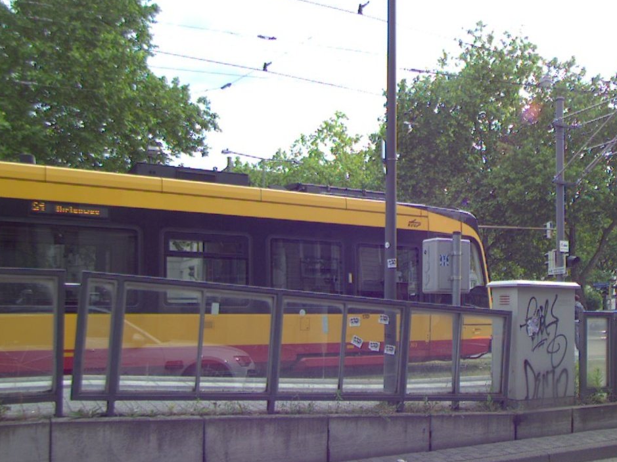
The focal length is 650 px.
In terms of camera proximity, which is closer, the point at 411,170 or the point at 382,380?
the point at 382,380

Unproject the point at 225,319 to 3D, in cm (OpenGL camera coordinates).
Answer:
(-136, -142, -1093)

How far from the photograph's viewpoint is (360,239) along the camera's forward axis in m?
12.2

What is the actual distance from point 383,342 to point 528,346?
1693mm

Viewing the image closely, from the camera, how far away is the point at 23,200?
9905mm

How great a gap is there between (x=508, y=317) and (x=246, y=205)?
19.9 feet

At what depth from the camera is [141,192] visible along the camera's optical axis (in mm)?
10620

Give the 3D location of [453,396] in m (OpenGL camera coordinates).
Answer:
(1.35, -1.47, -5.78)

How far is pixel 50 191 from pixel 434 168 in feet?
136

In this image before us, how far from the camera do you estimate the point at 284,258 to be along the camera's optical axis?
1410cm

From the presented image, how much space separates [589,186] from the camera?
120 feet

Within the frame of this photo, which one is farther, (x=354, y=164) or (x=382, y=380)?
(x=354, y=164)

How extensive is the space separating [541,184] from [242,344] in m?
31.1

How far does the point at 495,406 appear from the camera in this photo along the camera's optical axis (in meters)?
5.92

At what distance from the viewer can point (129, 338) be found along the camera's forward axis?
10246 mm

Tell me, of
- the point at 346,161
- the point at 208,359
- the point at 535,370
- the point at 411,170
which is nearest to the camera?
the point at 535,370

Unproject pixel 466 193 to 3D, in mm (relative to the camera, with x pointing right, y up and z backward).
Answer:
(11083, 2530, -44799)

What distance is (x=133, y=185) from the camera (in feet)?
34.8

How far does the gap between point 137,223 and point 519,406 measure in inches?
263

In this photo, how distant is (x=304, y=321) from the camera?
11521 mm

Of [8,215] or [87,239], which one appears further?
[87,239]

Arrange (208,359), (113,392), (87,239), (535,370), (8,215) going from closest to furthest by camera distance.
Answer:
1. (113,392)
2. (535,370)
3. (8,215)
4. (208,359)
5. (87,239)

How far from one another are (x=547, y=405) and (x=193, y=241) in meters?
7.24
